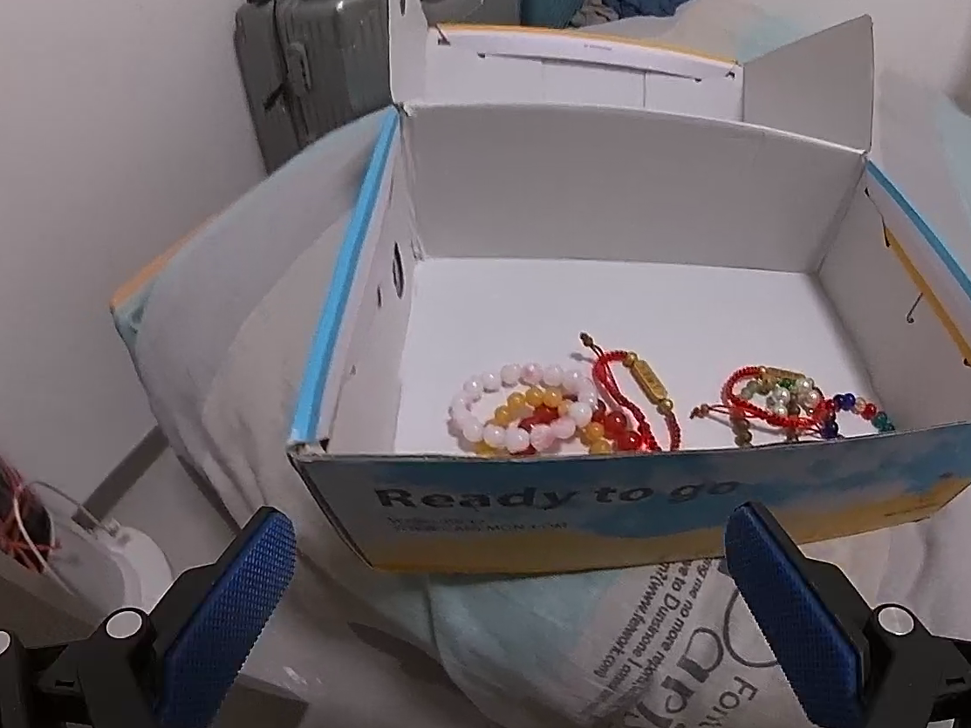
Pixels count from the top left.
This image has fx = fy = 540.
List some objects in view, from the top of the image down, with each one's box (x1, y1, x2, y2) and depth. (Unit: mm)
1. gray suitcase: [234, 3, 301, 173]; 628 mm
2. red braided bracelet: [581, 333, 681, 452]; 284 mm

